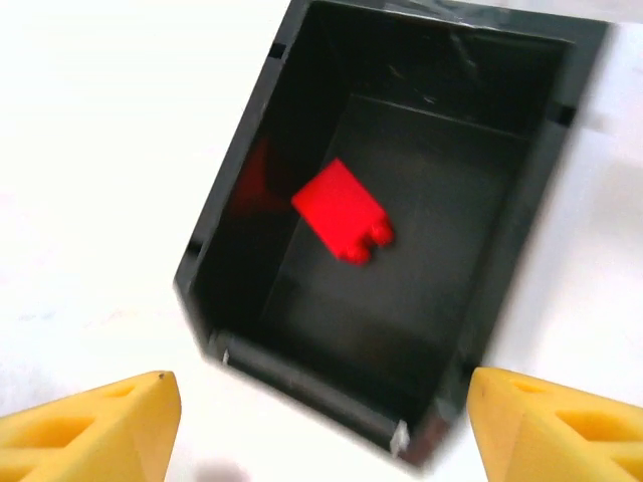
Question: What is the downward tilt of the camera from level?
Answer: ~71°.

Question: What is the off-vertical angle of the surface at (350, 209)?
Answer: ~88°.

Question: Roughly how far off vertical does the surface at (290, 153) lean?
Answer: ~3°.

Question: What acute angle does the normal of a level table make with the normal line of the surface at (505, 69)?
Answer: ~88°.

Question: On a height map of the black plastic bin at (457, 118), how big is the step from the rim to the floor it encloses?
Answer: ~7.4 centimeters.

